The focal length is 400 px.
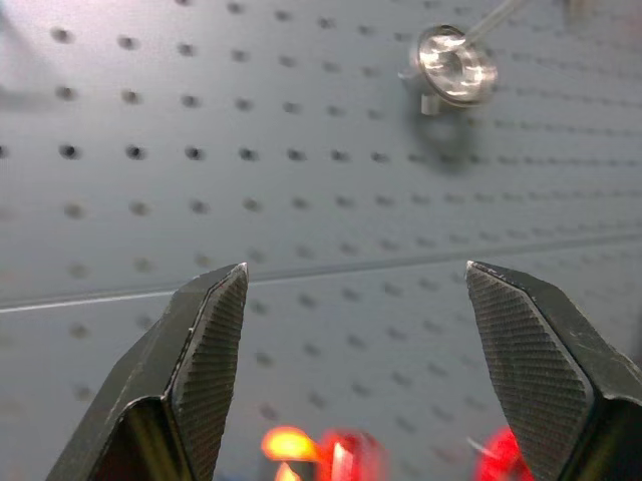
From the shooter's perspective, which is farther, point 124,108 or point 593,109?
point 593,109

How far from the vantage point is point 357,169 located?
237 millimetres

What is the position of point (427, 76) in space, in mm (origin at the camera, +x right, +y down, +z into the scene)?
(63, -98, 231)

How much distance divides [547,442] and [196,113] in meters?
0.198

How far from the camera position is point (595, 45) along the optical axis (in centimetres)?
33.6

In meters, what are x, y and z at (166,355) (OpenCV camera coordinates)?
(-0.026, 0.019, 0.067)

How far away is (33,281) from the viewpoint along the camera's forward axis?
0.556 ft

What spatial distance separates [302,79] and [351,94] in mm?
32

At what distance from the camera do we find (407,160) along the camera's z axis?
0.251 metres

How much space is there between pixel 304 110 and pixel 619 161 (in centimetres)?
29.3

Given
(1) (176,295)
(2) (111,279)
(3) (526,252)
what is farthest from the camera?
(3) (526,252)

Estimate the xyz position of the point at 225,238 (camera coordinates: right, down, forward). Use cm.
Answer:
(-4.9, -0.1, 20.3)

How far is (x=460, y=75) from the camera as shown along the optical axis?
24.6cm

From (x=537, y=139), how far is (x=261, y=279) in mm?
239

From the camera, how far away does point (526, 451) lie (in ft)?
0.253

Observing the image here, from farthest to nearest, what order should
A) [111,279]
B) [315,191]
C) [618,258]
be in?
[618,258] > [315,191] > [111,279]

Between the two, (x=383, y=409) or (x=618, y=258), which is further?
(x=618, y=258)

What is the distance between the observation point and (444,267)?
0.256 m

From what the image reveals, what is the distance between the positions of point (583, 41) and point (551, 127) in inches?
3.66

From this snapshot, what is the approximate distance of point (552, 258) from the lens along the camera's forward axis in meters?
0.298

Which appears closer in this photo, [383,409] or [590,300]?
[383,409]

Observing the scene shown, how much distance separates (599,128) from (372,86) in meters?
0.224

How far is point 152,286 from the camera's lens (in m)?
0.188
